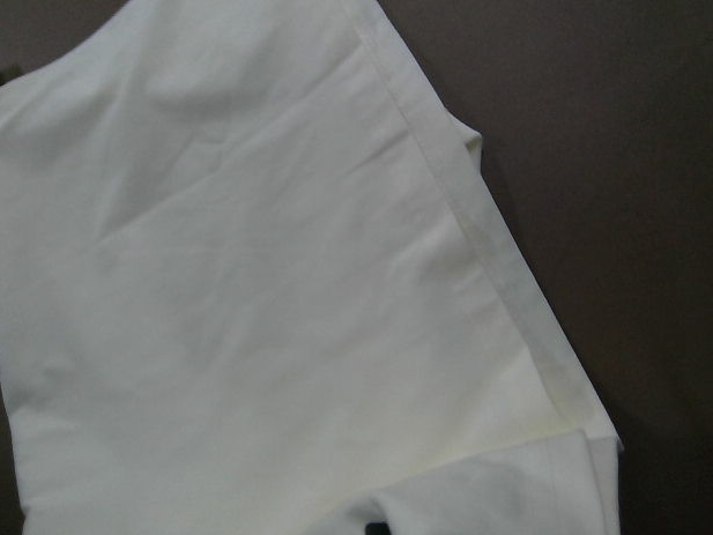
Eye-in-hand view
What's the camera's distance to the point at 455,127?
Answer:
271 mm
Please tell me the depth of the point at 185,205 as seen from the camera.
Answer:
312 mm
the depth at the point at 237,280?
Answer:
300 mm
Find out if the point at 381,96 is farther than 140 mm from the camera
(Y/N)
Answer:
Y
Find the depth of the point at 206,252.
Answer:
306 mm
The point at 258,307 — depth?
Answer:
296 mm
